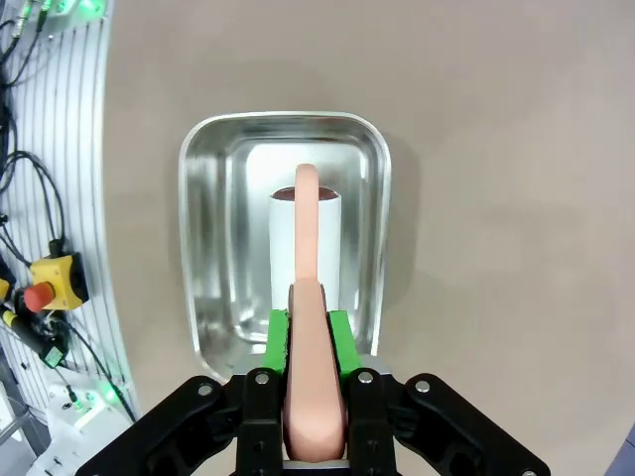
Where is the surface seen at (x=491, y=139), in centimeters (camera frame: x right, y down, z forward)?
(12.6, -7.7, 23.3)

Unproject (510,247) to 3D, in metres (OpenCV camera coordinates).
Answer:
(0.147, 0.002, 0.248)

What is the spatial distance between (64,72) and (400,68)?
492mm

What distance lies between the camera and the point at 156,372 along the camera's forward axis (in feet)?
1.054

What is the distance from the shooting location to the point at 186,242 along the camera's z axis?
0.221 meters

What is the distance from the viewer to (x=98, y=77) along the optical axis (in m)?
0.398

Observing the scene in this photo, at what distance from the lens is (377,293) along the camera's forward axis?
21.3 centimetres

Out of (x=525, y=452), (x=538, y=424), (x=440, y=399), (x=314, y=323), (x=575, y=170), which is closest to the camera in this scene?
(x=525, y=452)

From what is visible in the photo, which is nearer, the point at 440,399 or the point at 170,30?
the point at 440,399

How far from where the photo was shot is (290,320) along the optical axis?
0.138m

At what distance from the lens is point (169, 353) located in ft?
1.025

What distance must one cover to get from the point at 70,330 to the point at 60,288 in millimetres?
132

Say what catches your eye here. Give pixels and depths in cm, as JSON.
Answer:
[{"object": "roller", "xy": [306, 254], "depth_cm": 16.2}, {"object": "pan", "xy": [197, 238], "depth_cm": 23.6}]

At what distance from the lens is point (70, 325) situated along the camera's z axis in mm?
491

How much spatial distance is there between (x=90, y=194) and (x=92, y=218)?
0.035 m

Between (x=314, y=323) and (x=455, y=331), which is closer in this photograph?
(x=314, y=323)

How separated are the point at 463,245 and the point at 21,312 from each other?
720 millimetres

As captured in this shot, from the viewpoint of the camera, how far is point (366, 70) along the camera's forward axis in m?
0.234
